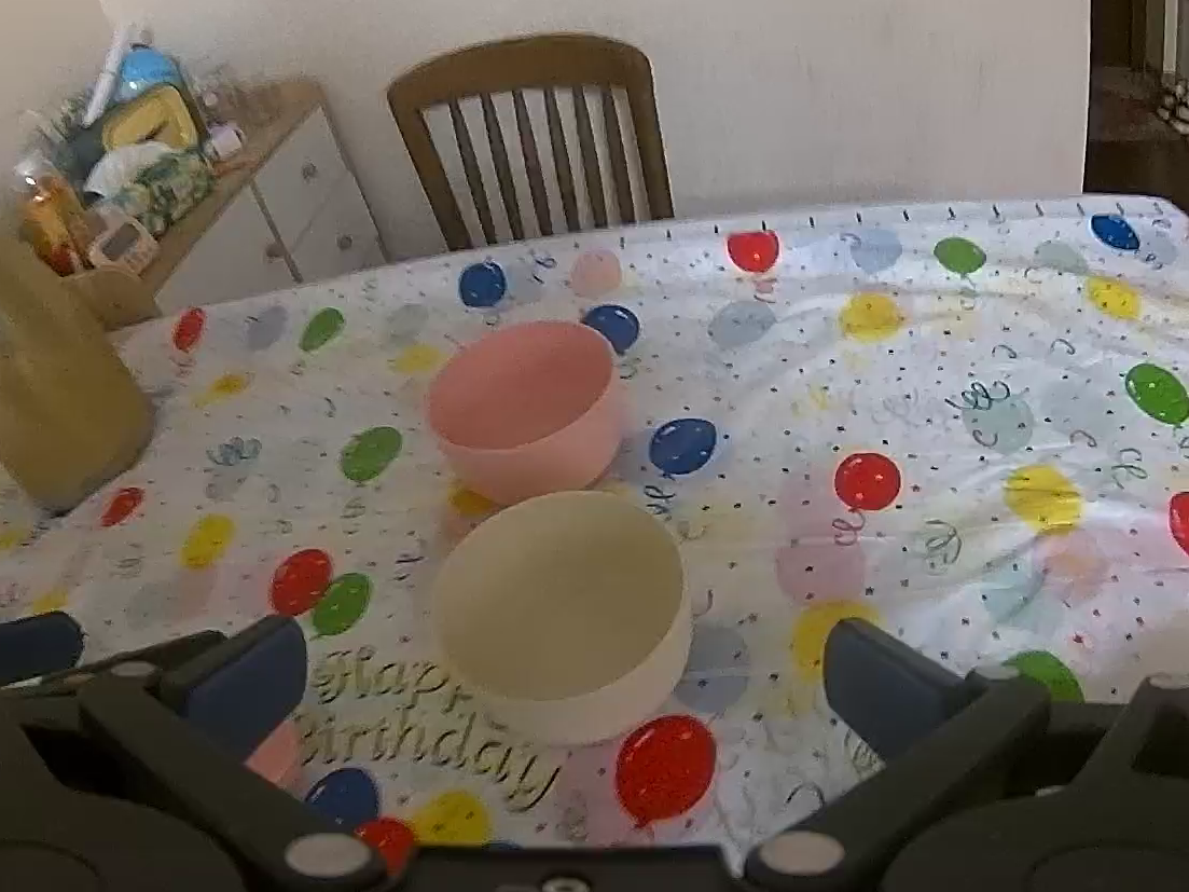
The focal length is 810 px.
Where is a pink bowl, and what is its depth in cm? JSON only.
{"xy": [528, 410], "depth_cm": 48.6}
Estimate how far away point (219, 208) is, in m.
0.938
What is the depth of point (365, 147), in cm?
130.1
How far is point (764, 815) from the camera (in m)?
0.294
